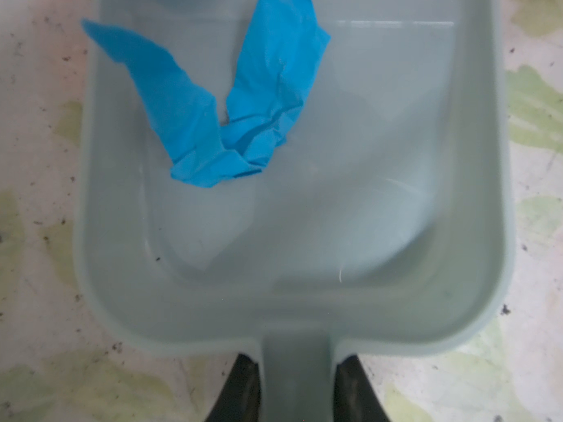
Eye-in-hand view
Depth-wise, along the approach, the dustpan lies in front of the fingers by 0.6 inches.
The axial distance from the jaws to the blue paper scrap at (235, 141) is 1.1 inches.
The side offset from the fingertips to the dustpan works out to 0.7 inches right.
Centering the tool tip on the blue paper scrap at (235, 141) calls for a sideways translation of 0.8 inches left.
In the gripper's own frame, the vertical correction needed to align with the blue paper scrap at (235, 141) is 2.2 inches up.
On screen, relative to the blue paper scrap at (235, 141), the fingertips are lower.
